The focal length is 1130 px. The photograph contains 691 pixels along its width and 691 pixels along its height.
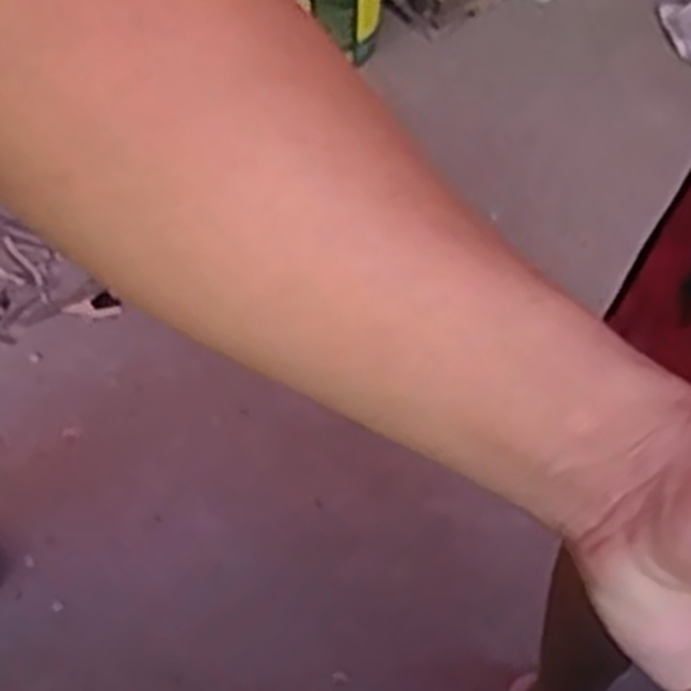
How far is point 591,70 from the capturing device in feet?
5.69

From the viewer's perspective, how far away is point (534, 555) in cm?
110.5

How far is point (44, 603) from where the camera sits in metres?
1.13

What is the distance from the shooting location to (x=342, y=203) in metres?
0.30

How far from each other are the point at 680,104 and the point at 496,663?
933mm

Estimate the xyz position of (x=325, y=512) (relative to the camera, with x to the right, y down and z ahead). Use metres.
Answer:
(-0.022, 0.177, 1.178)

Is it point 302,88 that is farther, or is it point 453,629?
point 453,629

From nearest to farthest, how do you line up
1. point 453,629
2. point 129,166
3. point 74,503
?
point 129,166
point 453,629
point 74,503

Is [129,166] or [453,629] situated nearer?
[129,166]

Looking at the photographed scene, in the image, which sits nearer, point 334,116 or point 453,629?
point 334,116

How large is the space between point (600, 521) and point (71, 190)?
0.562 ft

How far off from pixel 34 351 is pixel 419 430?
3.520 ft

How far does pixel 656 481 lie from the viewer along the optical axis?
30.9 centimetres

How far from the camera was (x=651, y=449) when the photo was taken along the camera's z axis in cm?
31.2

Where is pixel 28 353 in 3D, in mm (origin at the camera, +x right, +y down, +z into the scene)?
(-371, 11, 1322)

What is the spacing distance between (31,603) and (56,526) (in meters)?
0.09

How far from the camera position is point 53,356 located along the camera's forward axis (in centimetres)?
132.2

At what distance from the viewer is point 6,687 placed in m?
1.07

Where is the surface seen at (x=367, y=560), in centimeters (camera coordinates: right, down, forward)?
(2.2, 22.1, 114.1)

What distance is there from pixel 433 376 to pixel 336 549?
866 mm

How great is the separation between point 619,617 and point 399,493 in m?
0.85

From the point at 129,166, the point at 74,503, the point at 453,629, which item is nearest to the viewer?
the point at 129,166

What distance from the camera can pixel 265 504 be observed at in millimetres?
1195
